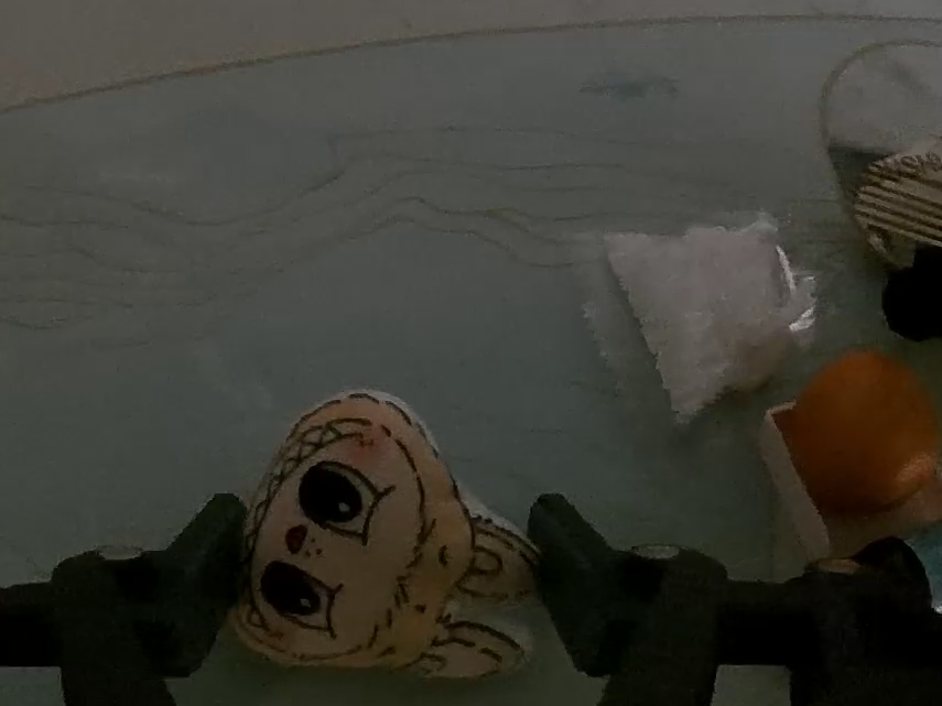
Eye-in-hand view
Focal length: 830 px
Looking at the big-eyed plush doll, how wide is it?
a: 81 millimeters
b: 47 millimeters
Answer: b
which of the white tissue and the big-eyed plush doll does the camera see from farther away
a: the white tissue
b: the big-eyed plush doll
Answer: a
